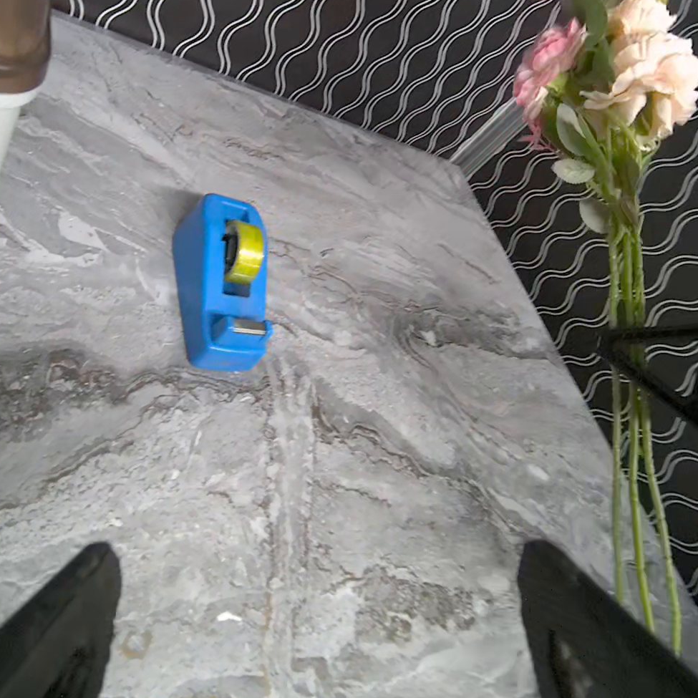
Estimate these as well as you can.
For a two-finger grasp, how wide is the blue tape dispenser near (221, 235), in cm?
6.2 centimeters

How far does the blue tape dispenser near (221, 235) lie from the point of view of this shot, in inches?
13.2 inches

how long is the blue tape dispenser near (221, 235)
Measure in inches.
4.6 inches

